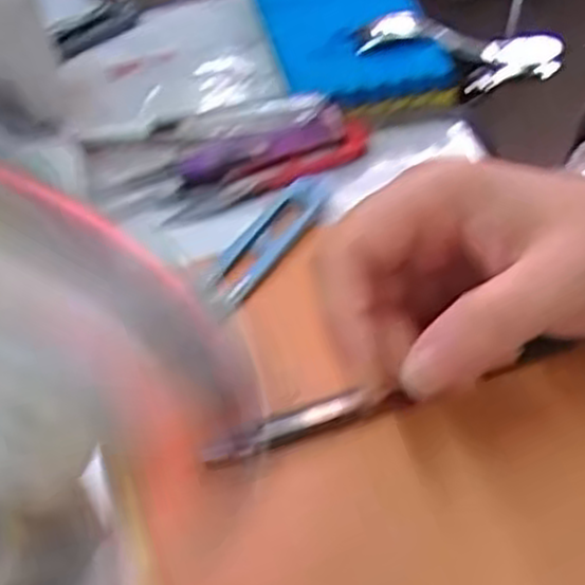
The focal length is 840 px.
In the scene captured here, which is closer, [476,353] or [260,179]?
[476,353]

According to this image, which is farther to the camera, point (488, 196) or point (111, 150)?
point (111, 150)

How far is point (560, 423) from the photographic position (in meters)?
0.284

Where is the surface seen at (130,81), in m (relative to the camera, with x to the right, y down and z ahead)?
(-0.086, -0.113, 0.450)

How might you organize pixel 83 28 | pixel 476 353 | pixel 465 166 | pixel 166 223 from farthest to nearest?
1. pixel 83 28
2. pixel 166 223
3. pixel 465 166
4. pixel 476 353

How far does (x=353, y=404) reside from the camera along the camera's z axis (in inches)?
11.64

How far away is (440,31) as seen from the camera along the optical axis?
1.381 feet

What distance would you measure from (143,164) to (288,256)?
0.310ft

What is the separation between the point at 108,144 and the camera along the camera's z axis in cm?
39.5

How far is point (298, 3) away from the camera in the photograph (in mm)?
440

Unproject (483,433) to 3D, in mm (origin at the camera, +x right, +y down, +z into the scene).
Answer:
(64, 47, 281)

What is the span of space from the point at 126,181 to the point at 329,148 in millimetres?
94

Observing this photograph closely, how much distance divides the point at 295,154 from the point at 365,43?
0.240ft

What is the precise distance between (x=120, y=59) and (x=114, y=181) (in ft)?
0.345

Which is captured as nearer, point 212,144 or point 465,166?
point 465,166

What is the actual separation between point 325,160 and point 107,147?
0.101 meters

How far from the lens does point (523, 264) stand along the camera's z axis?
0.240m

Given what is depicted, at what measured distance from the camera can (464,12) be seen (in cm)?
166.2

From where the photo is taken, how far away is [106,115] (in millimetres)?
432

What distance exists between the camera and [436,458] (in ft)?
0.908

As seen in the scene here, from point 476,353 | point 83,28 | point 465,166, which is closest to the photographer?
point 476,353

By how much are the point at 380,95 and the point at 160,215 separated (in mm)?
119

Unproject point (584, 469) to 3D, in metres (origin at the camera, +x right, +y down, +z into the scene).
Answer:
(0.096, 0.058, 0.275)
